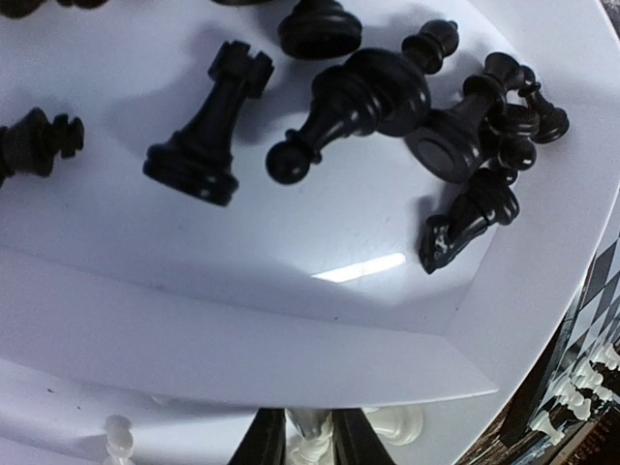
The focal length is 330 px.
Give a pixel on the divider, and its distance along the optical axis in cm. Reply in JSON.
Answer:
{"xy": [242, 339], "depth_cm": 6.7}

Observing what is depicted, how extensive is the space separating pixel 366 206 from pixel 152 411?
0.084 m

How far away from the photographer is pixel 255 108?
0.205ft

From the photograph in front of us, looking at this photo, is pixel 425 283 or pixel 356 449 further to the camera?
pixel 425 283

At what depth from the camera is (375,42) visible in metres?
0.064

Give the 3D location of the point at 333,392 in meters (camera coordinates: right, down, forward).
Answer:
(0.006, 0.032, 0.062)

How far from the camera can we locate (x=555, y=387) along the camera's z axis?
0.541 ft

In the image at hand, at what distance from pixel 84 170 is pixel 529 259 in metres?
0.120

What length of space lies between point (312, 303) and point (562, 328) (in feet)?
0.469

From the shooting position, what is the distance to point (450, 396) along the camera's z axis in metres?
0.073

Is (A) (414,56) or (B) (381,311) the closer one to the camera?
(A) (414,56)

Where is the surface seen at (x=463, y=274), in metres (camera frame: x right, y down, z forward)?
(0.054, 0.014, 0.102)

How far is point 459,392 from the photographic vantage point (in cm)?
7.6

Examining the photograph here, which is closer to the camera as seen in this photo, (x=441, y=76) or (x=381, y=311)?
(x=441, y=76)

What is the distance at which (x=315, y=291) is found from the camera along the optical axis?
8.3 cm

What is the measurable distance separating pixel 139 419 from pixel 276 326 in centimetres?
5.5

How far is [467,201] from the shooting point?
0.264 ft

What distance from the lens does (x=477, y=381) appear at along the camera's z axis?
0.085 metres
